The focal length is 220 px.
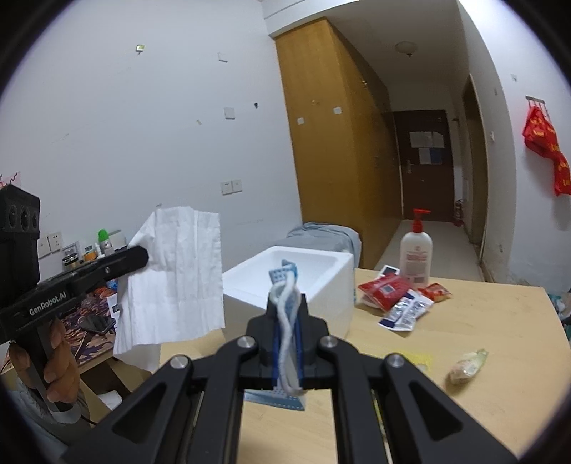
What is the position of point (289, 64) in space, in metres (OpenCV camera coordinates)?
(0.033, -1.667, 1.543)

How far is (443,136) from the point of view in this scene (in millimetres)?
2748

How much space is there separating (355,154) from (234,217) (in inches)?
41.35

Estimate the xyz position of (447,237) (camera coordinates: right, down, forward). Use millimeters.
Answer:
(2371, -87, 2579)

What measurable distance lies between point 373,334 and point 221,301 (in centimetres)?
31.6

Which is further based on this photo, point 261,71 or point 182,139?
point 261,71

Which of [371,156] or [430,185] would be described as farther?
[430,185]

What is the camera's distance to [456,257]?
1.998 metres

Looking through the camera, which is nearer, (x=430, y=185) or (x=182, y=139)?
(x=182, y=139)

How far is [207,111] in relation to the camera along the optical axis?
1158 mm

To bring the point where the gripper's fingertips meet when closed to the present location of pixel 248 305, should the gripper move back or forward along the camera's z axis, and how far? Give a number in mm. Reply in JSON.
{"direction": "forward", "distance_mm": 129}

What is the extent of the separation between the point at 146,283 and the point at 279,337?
12.2 cm

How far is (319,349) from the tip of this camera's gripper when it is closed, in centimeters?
5.5

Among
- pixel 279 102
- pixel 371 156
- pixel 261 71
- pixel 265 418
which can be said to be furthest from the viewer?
pixel 371 156

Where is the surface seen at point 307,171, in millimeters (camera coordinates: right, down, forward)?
(193, -632, 1867)

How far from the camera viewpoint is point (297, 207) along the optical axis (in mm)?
2001

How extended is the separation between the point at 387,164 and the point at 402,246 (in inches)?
100.11

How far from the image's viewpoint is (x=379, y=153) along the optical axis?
2196mm

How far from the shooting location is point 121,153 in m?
0.798

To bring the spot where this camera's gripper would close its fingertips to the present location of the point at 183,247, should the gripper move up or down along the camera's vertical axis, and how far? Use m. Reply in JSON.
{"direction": "up", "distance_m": 0.033}

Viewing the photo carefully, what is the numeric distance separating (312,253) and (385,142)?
2877 mm

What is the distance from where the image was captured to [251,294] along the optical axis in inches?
10.79

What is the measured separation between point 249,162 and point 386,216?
6.113 feet

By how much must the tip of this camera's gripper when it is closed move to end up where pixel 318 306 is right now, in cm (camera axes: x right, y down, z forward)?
(4.0, 4.3, 13.7)

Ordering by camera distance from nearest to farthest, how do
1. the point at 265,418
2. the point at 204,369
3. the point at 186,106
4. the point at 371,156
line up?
the point at 204,369 < the point at 265,418 < the point at 186,106 < the point at 371,156

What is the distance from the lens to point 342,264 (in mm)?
319

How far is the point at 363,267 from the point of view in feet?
6.127
